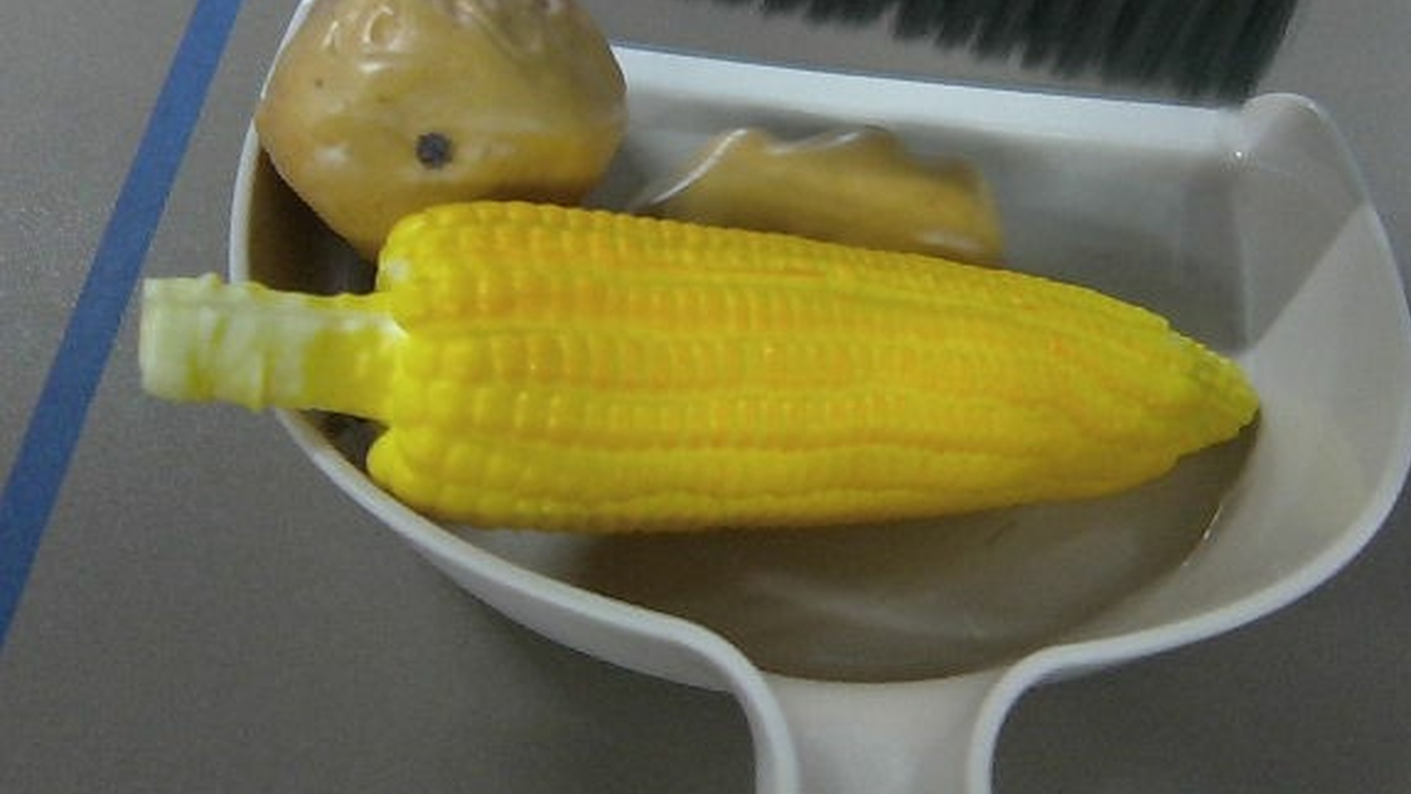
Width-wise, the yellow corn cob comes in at five centimetres.
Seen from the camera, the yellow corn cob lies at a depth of seventeen centimetres.
